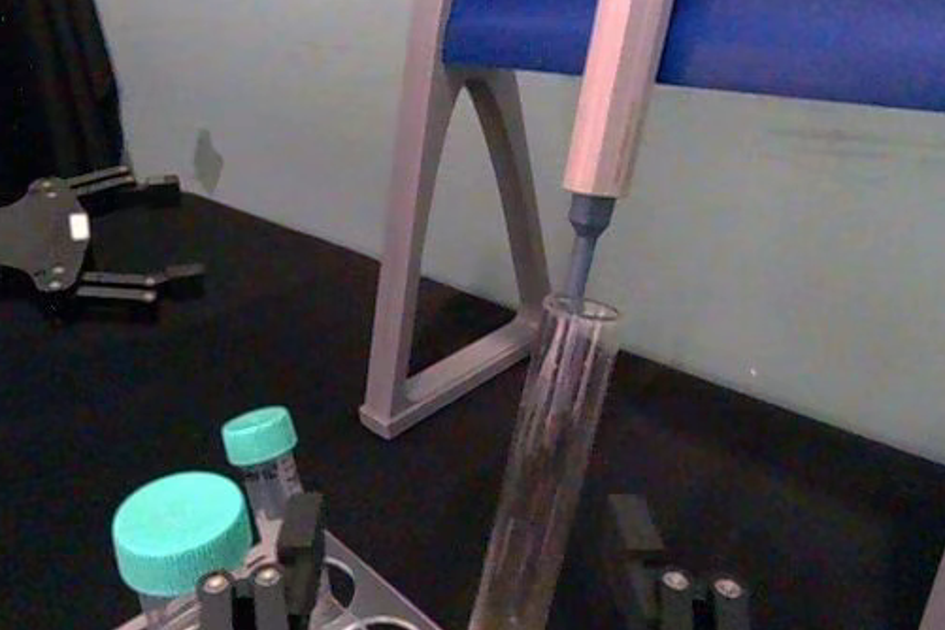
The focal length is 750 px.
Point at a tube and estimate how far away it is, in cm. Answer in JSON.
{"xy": [576, 348], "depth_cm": 16.0}
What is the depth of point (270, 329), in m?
0.558
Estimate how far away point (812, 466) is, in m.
0.384
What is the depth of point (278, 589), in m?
0.136
